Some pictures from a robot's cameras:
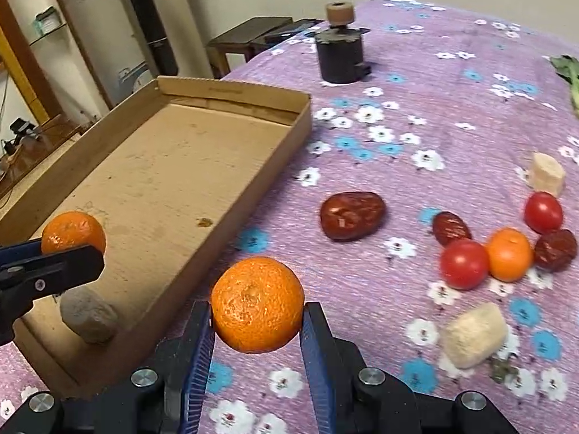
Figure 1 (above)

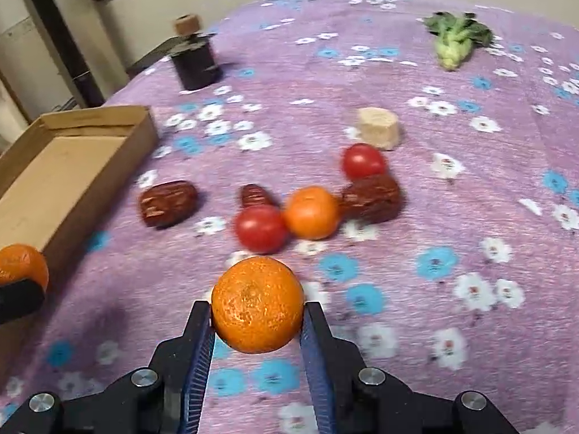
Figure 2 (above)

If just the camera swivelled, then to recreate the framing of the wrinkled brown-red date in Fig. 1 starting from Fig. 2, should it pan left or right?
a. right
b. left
b.
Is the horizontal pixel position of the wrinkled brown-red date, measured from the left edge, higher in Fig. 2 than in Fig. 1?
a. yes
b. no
b.
